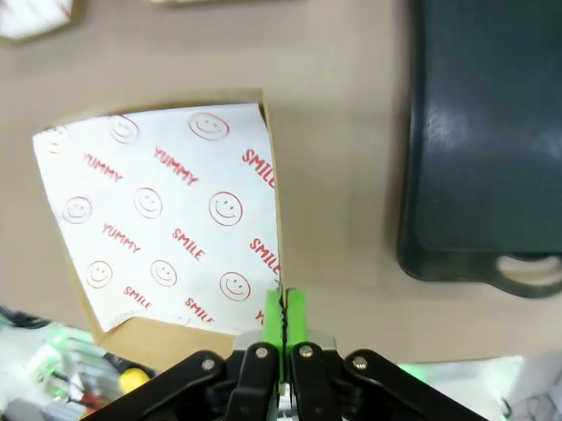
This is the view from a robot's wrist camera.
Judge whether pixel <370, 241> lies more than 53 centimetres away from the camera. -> no
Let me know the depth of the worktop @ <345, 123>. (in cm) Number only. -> 25.6
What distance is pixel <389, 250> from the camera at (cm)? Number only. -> 28.1
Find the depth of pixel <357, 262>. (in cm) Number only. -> 28.8
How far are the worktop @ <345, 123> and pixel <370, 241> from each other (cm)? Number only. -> 9.8
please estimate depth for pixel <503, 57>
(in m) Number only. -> 0.219
